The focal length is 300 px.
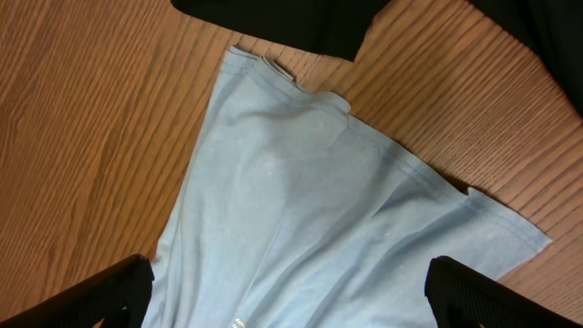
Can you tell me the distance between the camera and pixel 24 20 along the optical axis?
24.9 centimetres

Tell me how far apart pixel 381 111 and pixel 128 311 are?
0.205 metres

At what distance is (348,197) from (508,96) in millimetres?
140

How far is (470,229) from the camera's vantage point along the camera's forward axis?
0.247 m

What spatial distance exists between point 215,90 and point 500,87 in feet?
0.706

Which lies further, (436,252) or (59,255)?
(59,255)

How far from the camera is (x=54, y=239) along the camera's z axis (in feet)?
1.060

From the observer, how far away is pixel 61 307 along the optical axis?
60 millimetres

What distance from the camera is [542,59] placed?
0.199 metres

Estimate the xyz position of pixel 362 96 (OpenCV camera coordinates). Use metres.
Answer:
(0.056, -0.051, 0.228)

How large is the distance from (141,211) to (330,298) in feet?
0.677

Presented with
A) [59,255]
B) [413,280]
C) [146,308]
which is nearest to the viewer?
[146,308]

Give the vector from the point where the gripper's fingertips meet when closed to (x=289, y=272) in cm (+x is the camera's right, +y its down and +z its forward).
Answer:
(0.0, 7.3, 19.5)

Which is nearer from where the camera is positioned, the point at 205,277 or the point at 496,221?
the point at 496,221

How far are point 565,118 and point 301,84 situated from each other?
0.193 m

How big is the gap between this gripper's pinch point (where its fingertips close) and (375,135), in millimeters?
166

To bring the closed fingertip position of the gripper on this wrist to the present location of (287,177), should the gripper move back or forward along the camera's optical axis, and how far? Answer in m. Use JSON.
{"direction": "forward", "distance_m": 0.163}

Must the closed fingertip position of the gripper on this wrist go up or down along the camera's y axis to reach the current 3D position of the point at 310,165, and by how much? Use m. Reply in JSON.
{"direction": "up", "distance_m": 0.033}

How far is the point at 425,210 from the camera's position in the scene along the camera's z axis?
0.248 m

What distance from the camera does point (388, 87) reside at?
223 mm

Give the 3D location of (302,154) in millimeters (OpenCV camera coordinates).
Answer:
(12, -7, 248)

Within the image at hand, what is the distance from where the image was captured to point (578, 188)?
0.738 feet

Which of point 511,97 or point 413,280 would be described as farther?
point 413,280

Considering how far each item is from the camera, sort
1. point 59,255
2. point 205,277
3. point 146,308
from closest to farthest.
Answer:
1. point 146,308
2. point 205,277
3. point 59,255

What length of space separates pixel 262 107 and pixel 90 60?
156 millimetres

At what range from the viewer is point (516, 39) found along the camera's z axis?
7.89 inches

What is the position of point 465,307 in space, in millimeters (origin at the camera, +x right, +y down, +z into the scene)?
(46, 37, 76)
